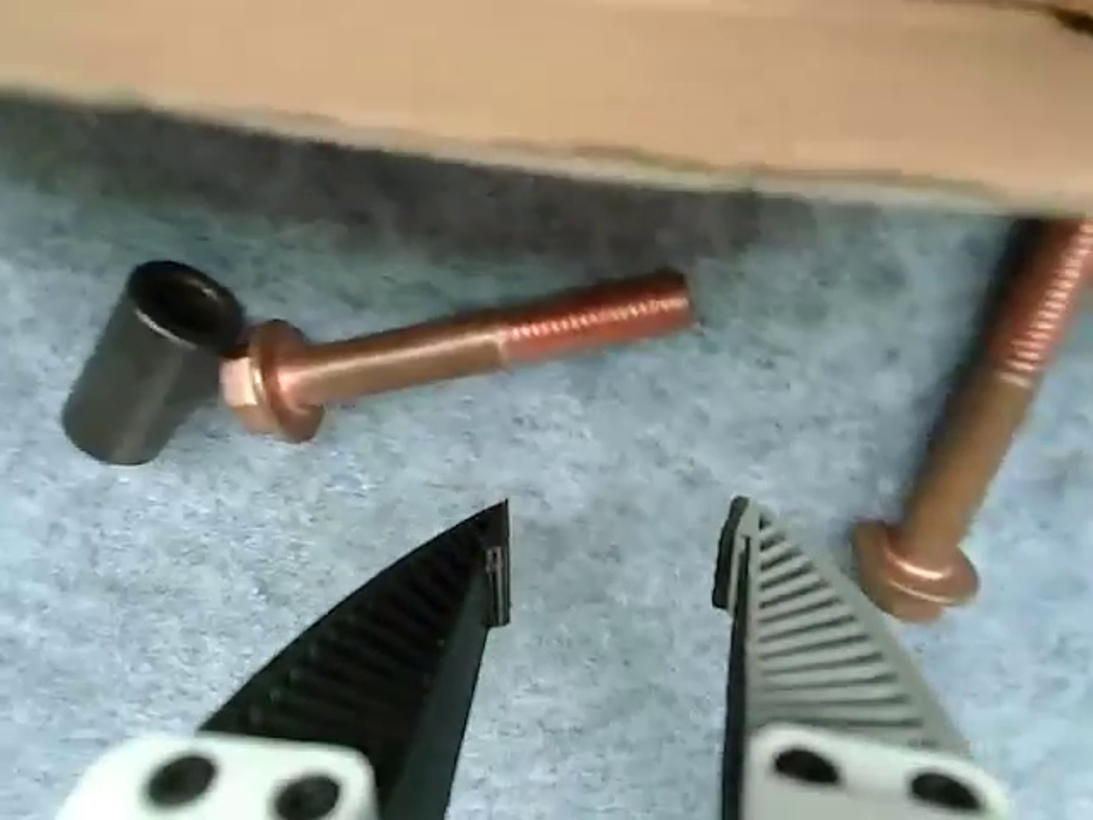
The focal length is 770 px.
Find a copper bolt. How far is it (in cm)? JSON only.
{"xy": [279, 385], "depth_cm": 13.1}
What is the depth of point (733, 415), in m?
0.128
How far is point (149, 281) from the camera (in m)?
0.123
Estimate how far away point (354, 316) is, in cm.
12.8
